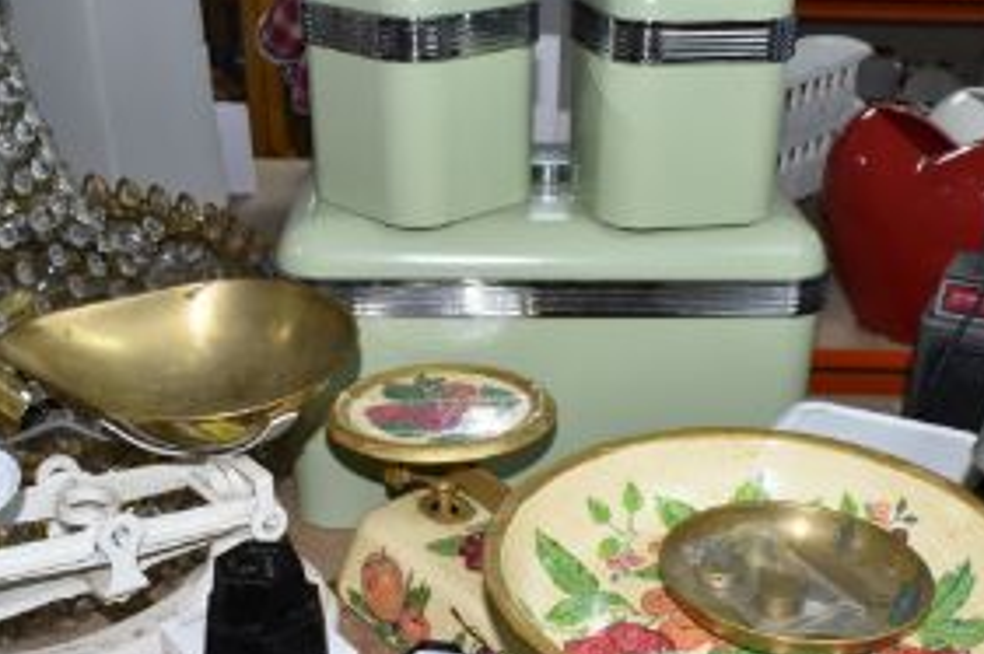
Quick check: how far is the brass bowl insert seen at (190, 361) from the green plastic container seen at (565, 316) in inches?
9.4
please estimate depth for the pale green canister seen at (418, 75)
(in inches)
45.5
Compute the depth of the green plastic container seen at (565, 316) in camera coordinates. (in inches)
47.9
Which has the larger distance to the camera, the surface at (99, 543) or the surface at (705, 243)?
surface at (705, 243)
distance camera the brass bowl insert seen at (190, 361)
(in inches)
43.6
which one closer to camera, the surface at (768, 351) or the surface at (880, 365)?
surface at (768, 351)
